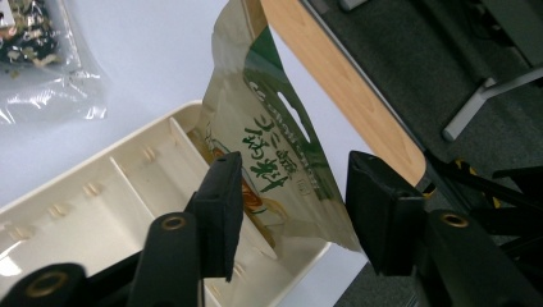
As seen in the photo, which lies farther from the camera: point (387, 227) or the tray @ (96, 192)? The tray @ (96, 192)
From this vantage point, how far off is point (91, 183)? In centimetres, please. 20.9 cm
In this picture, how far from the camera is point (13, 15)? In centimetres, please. 22.2 cm
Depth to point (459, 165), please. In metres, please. 1.260 m
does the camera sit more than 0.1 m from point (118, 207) Yes
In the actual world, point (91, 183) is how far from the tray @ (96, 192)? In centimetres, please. 1.2 cm
